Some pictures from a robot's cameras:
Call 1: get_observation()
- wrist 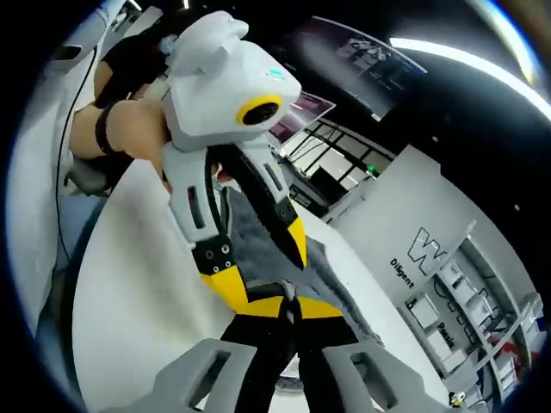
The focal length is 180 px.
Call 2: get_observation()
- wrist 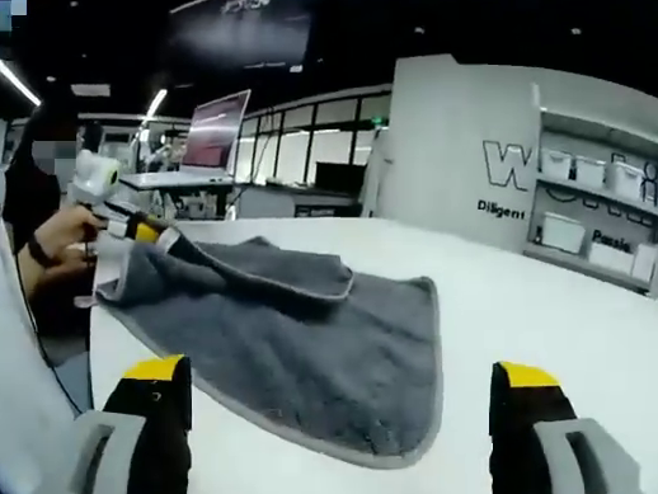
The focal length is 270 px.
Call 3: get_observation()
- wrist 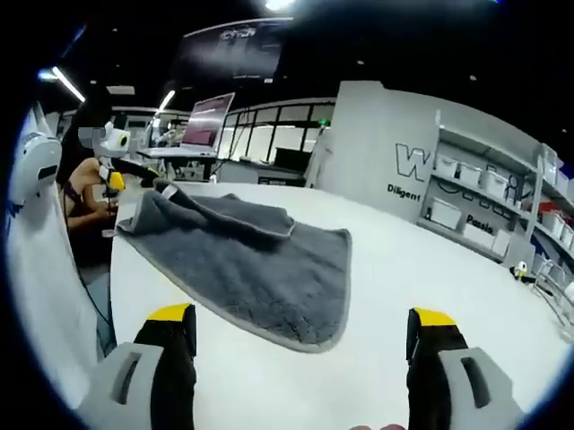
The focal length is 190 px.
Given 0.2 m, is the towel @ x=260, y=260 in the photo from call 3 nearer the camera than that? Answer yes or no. no
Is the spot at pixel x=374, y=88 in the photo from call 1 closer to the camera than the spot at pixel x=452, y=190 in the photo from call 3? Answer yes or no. yes
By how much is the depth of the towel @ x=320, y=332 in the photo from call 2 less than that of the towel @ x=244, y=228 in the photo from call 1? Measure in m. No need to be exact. 0.05 m
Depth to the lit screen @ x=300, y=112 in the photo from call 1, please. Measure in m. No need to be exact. roughly 0.56 m
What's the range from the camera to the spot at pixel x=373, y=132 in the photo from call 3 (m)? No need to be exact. roughly 2.53 m
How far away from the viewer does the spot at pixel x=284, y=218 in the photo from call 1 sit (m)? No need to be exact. roughly 0.15 m
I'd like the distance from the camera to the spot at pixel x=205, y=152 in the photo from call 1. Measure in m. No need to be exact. roughly 0.11 m
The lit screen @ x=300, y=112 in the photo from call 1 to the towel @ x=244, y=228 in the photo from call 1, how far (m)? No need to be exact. roughly 0.47 m
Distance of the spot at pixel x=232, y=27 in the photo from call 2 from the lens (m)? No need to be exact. roughly 0.56 m
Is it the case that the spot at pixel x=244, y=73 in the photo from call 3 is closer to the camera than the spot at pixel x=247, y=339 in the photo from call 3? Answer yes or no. no
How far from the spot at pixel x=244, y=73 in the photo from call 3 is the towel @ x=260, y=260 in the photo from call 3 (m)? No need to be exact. roughly 0.68 m
